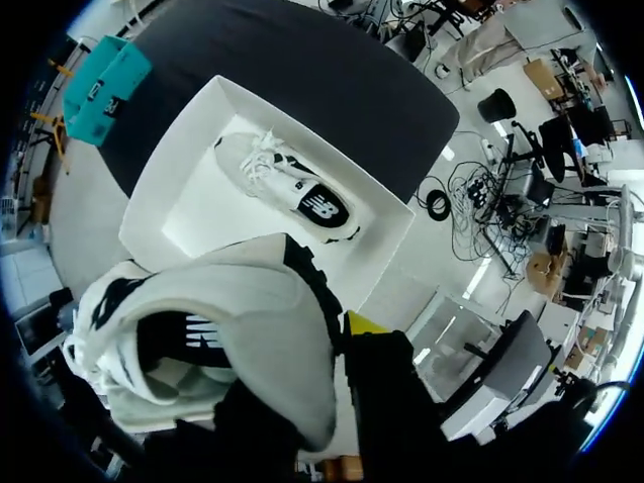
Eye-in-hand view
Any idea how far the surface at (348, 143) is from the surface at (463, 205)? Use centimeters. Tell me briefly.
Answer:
It's about 126.4 centimetres.
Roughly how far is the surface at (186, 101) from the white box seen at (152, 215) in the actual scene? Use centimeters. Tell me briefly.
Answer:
approx 28.0 centimetres
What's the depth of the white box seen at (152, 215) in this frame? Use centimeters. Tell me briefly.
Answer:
The camera is 30.7 centimetres from the white box seen at (152, 215).
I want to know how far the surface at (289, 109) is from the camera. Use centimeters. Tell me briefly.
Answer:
It's 37.2 centimetres away.
